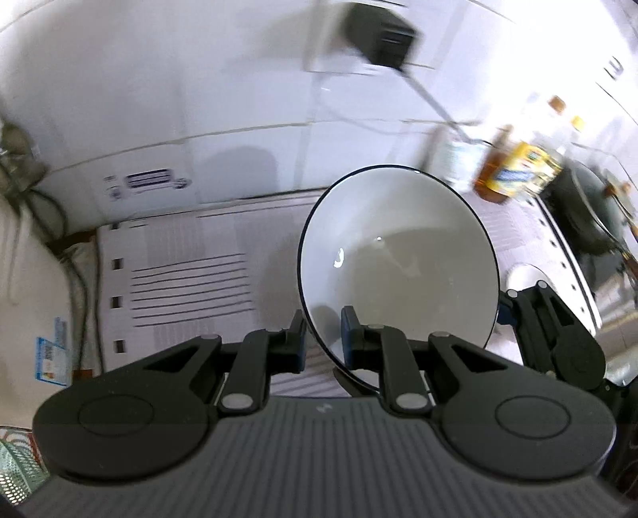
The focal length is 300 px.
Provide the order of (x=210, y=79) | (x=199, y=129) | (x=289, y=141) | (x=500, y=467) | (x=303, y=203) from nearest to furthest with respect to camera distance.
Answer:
(x=500, y=467) < (x=210, y=79) < (x=199, y=129) < (x=289, y=141) < (x=303, y=203)

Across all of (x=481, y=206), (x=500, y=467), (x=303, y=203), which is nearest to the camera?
(x=500, y=467)

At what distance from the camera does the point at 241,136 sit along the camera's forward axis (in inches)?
12.38

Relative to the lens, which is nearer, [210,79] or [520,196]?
[210,79]

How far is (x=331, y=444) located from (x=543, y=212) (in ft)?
2.455

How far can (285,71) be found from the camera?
0.857 feet

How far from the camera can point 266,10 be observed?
7.75 inches

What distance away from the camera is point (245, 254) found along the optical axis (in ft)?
1.149

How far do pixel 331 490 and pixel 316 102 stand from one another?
0.341m

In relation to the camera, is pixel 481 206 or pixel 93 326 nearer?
pixel 93 326

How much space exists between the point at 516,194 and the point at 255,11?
0.597 metres

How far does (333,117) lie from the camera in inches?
13.26

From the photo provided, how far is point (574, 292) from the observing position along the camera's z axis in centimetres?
45.6

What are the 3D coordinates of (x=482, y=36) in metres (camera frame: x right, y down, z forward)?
(0.200, -0.267, 0.260)

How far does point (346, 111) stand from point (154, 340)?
13.40 inches

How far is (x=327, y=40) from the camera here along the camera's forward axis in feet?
0.785

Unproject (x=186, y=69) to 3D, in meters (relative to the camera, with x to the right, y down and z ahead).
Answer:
(-0.125, -0.167, 0.220)

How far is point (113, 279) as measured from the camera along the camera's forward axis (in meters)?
0.293

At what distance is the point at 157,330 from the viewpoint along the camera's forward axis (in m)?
0.280

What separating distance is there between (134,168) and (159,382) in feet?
1.026

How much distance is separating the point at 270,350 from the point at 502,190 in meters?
0.557

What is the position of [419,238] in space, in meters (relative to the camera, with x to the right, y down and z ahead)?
(0.060, -0.007, 0.179)

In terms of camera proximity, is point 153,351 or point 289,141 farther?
point 289,141
